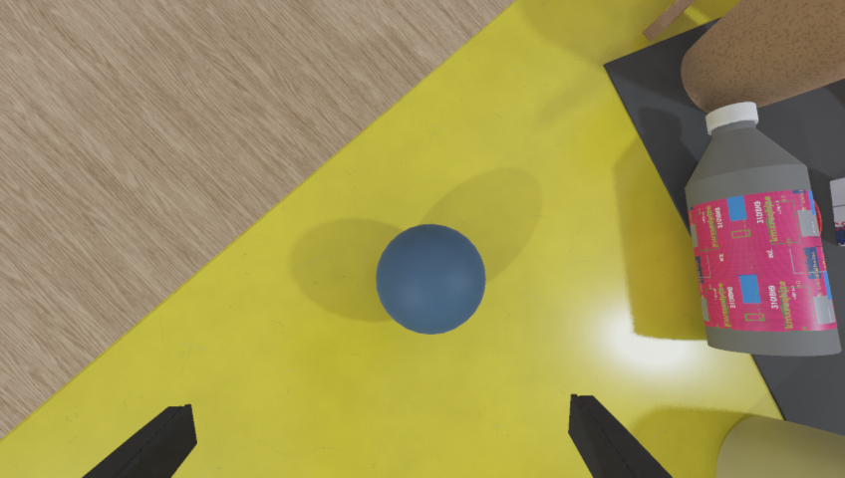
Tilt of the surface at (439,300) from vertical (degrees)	67
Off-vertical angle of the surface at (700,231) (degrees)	16
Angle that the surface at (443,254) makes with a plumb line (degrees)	68
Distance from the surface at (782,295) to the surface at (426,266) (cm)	23.1
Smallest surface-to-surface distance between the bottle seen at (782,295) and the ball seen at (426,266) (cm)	17.2
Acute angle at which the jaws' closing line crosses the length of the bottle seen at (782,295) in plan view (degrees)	88
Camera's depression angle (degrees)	77
